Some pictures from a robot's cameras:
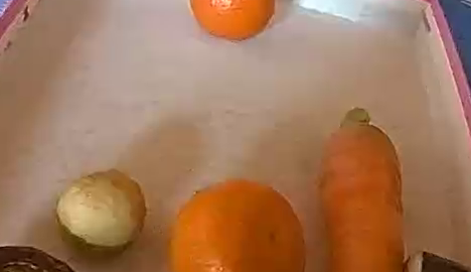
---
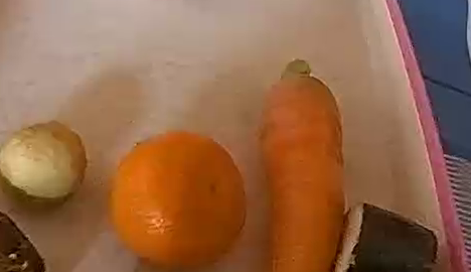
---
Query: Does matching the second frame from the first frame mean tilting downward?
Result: yes
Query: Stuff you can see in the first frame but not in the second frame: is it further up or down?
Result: up
